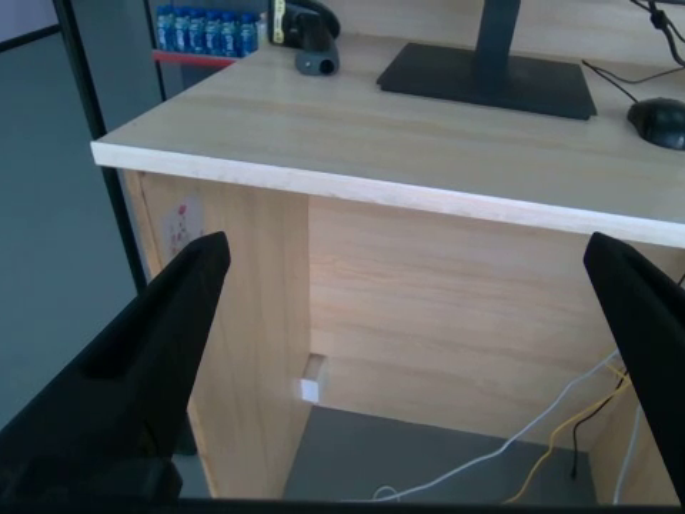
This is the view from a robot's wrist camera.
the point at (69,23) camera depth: 70 cm
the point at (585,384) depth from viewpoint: 98 cm
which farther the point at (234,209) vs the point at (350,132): the point at (234,209)
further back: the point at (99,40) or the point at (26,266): the point at (99,40)
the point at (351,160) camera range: 34 cm
